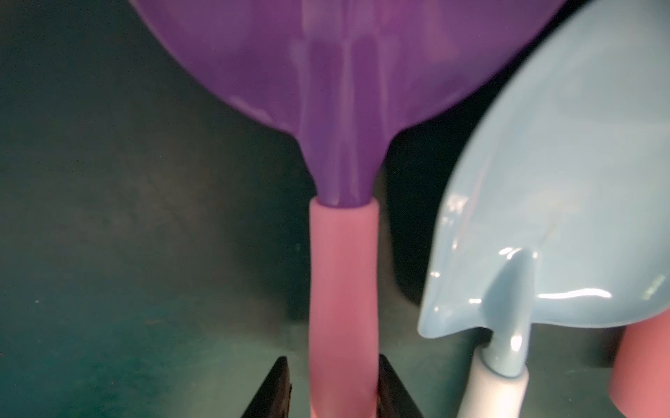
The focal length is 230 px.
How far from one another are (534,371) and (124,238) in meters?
0.180

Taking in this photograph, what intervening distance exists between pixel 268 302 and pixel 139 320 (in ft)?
0.194

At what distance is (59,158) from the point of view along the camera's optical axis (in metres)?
0.065

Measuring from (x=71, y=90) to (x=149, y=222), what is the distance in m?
0.036

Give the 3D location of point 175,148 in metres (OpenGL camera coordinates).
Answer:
(-0.042, 0.018, -0.063)

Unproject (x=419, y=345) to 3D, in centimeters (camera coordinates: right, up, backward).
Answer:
(3.9, -5.2, -10.3)

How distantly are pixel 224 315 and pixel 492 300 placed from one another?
101mm

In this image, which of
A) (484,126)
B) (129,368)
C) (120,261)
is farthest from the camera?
(129,368)

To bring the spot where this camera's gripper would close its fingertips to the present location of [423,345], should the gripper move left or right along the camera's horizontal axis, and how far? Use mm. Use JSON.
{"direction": "right", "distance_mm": 40}

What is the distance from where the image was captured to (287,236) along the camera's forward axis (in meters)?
0.076

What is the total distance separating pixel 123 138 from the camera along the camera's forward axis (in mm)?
62

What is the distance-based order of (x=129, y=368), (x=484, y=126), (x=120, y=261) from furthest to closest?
1. (x=129, y=368)
2. (x=120, y=261)
3. (x=484, y=126)

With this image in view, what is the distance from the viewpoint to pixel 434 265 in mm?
70

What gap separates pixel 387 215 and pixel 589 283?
0.069 m

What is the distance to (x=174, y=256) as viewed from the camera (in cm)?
8.2

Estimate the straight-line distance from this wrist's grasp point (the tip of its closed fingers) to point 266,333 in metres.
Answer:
0.030

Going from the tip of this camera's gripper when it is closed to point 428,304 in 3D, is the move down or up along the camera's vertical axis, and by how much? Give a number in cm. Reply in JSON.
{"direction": "up", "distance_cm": 2.5}

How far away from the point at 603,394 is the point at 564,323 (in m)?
0.082

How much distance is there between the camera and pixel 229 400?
0.134m

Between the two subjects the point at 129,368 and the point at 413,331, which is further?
the point at 129,368

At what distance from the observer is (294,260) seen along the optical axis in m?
0.081

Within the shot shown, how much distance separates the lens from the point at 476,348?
99 millimetres

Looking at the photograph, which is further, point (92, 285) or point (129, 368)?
point (129, 368)

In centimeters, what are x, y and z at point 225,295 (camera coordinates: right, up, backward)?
(-4.1, -2.7, -9.1)

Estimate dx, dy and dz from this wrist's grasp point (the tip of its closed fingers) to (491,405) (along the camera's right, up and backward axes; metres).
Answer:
(0.066, -0.022, -0.002)

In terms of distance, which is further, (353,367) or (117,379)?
(117,379)

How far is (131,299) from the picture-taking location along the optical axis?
9.4 cm
